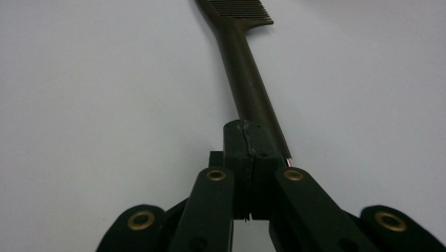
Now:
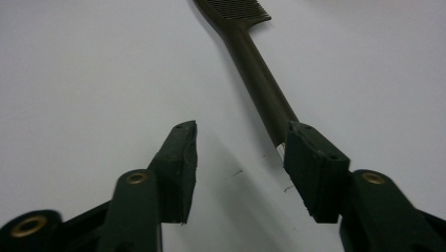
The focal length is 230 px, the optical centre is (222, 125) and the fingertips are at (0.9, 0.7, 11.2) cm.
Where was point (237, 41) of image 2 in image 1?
[230, 41]
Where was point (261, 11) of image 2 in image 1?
[264, 13]
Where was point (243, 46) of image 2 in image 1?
[235, 48]
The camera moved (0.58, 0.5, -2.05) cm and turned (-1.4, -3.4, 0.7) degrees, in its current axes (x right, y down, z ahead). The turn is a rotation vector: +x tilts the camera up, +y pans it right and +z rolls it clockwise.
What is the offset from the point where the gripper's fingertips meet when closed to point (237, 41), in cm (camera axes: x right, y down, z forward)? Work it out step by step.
In image 1: (230, 41)
Lens distortion: small
With the camera's turn undone = (230, 41) rotated by (1.4, 3.4, -0.7) degrees = (243, 34)
Disparity in y = 34 - 41 = -7 px, too small to triangulate
Depth by eye ≈ 16.4 cm
Right of the camera = (x - centre x) * depth / focal length = (237 - 222) * 16.4 / 230 = 1.1 cm
Down from the camera = (y - centre y) * depth / focal length = (41 - 125) * 16.4 / 230 = -6.0 cm
Offset = (right, down, depth) - fingertips = (1.1, -6.0, 16.4) - (0.9, 0.7, 11.2) = (0.2, -6.7, 5.2) cm
Would the fingertips close on that exact spot? no
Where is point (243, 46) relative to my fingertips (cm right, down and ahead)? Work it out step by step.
In image 1: (235, 48)
Lens distortion: small
With the camera's turn undone = (235, 48) rotated by (1.4, 3.4, -0.7) degrees = (248, 41)
Disparity in x = 248 - 243 = 5 px, too small to triangulate
Depth by eye ≈ 16.0 cm
Right of the camera = (x - centre x) * depth / focal length = (243 - 222) * 16.0 / 230 = 1.5 cm
Down from the camera = (y - centre y) * depth / focal length = (46 - 125) * 16.0 / 230 = -5.5 cm
Offset = (right, down, depth) - fingertips = (1.5, -5.5, 16.0) - (0.9, 0.7, 11.2) = (0.6, -6.2, 4.8) cm
Would the fingertips close on that exact spot? no
